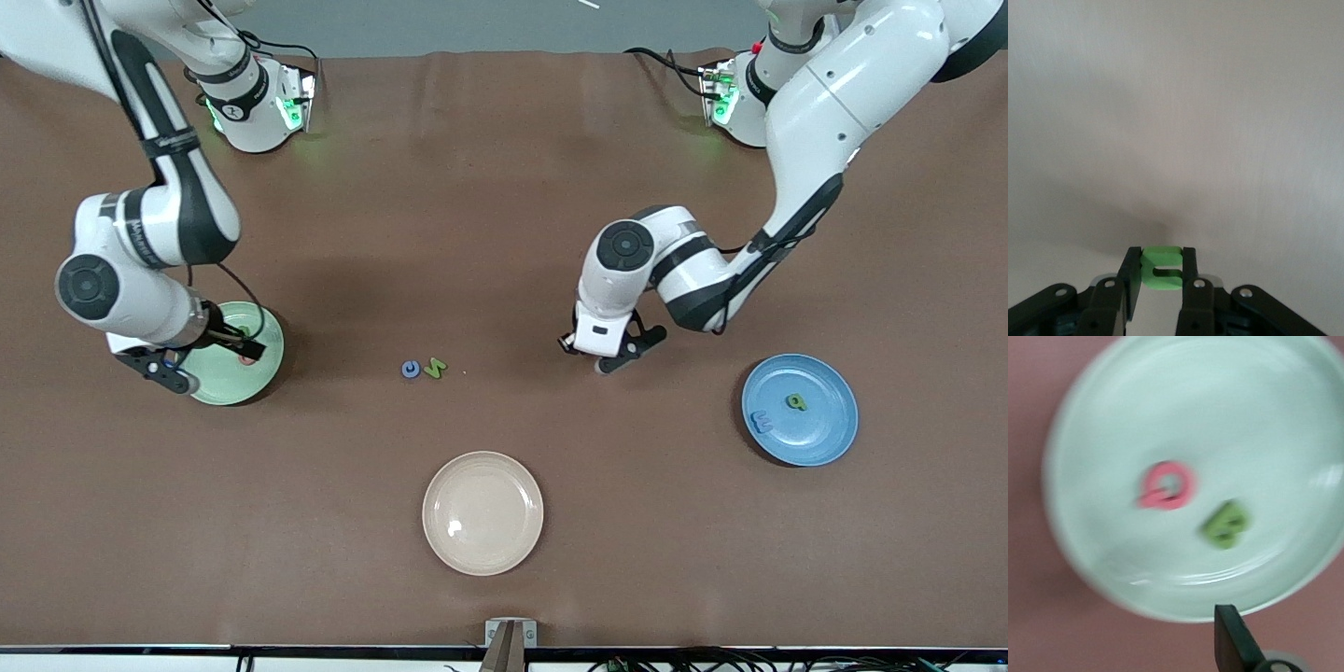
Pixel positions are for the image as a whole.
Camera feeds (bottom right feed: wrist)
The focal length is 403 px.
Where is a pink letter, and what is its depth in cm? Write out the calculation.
Position in the image: (1165, 486)
Opposite edges: (1143, 483), (1194, 488)
Apparent size = √((1194 − 1143)² + (488 − 483)²) = 51 px
Real size ≈ 3.3 cm
Distance = focal length × real size ÷ apparent size = 403 × 3.3 ÷ 51 = 26.1 cm
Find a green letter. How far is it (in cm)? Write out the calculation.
Position in the image: (1223, 524)
Opposite edges: (1211, 543), (1240, 508)
Apparent size = √((1240 − 1211)² + (543 − 508)²) = 45 px
Real size ≈ 3.1 cm
Distance = focal length × real size ÷ apparent size = 403 × 3.1 ÷ 45 = 27.8 cm
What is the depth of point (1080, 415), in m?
0.233
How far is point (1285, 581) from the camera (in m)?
0.271
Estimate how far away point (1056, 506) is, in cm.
23.8
